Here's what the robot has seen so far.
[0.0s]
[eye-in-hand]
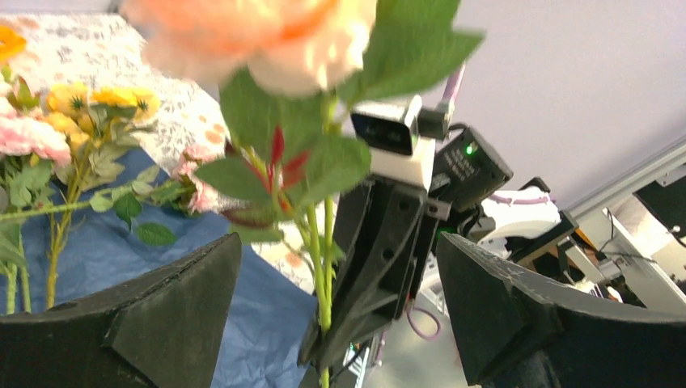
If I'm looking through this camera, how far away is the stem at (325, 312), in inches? 7.7 inches.
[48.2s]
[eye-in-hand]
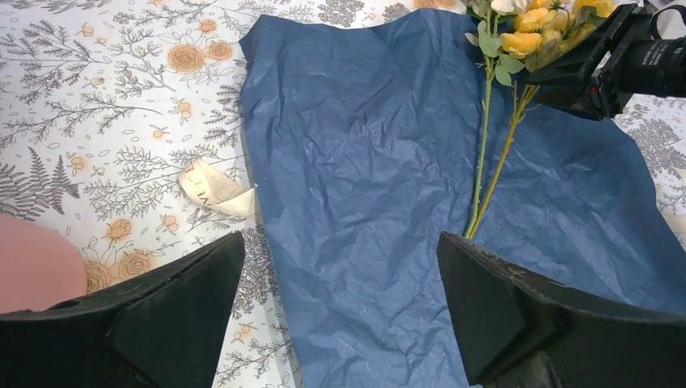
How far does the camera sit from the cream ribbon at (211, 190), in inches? 14.1 inches.
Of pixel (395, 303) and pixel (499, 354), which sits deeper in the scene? Pixel (395, 303).
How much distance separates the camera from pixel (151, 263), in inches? 12.8 inches.
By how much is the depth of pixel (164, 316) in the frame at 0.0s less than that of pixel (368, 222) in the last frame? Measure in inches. 11.8 inches.
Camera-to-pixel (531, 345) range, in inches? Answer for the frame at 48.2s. 3.0 inches.
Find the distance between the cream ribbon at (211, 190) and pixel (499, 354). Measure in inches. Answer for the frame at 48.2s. 12.8 inches.
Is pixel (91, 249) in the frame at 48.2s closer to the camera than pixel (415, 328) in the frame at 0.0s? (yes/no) Yes.
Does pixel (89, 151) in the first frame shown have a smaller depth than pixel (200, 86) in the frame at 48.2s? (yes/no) No.
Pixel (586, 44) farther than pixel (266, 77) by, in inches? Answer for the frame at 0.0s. 25.3 inches.
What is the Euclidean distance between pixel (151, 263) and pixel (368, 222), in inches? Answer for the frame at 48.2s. 8.6 inches.
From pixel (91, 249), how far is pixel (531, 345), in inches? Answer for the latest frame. 14.4 inches.
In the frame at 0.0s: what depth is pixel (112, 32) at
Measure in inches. 28.4 inches.
